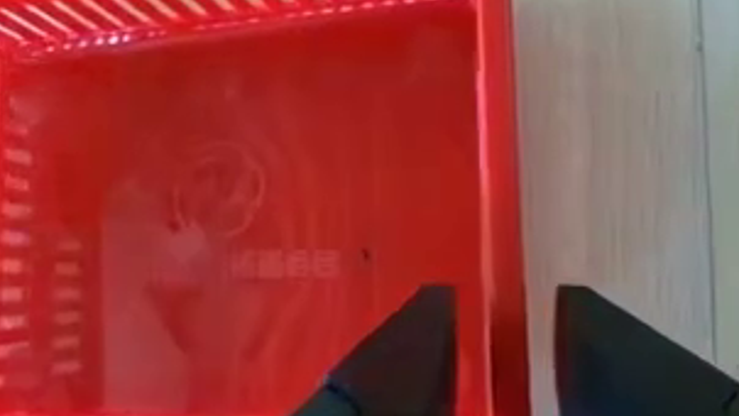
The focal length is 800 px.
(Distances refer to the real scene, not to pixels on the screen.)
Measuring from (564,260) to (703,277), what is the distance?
50mm

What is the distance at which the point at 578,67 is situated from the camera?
297 mm

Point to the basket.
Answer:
(99, 157)

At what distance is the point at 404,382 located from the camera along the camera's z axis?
0.245 ft

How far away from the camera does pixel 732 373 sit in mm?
268

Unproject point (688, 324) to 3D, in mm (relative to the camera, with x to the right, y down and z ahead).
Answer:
(114, 42, 274)

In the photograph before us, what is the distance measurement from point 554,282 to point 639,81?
0.269 feet

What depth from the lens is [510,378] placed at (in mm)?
102

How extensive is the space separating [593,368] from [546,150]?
0.730 ft

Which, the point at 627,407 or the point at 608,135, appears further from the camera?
the point at 608,135

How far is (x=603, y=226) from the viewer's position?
28.8 cm

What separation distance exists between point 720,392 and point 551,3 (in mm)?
255

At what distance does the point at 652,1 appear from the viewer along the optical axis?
29.0 cm

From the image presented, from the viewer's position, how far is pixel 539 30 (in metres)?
0.30

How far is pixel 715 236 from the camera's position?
274 millimetres

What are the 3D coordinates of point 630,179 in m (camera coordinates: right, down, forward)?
(0.097, -0.010, 0.287)
